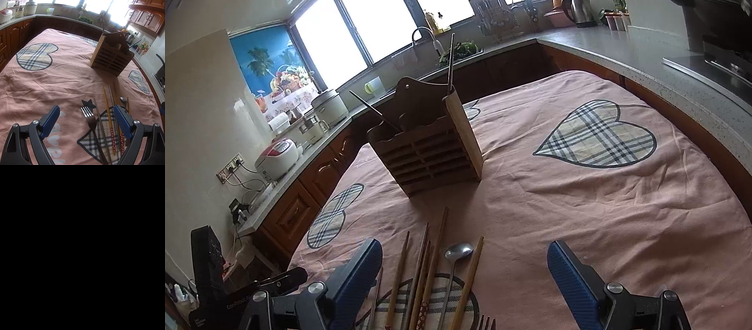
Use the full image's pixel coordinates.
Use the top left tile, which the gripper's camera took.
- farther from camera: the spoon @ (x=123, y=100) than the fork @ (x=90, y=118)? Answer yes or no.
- yes
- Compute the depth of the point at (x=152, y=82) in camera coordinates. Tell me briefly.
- About 17.1 in from the camera.
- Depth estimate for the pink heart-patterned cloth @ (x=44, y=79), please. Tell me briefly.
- Close to 8.1 in.
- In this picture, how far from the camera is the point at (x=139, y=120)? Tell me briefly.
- Approximately 8.7 in.
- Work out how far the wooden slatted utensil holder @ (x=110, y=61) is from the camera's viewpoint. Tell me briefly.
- Around 11.8 in.
